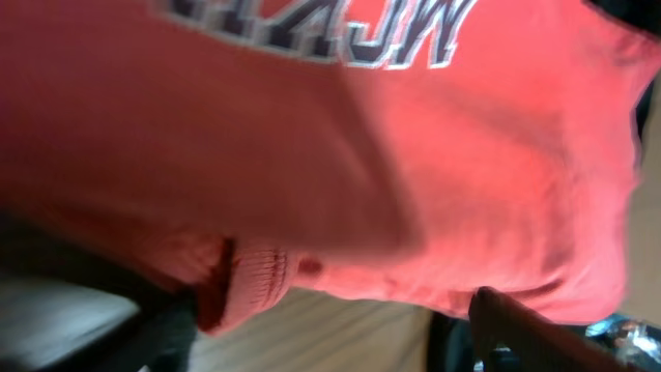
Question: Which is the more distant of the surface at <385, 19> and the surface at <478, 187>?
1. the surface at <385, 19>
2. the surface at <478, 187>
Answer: 2.

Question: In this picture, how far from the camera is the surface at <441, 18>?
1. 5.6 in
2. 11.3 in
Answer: 1.

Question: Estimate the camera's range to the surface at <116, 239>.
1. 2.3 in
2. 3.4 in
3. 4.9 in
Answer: 2.

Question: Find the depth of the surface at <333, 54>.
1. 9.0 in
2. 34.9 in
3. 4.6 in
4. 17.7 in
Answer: 3.

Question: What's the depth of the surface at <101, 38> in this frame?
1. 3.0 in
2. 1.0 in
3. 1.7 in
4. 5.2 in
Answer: 1.

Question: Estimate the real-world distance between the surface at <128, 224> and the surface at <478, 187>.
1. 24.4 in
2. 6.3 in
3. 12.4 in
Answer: 2.

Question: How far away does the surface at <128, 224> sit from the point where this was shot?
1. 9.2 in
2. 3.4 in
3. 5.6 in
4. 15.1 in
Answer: 2.

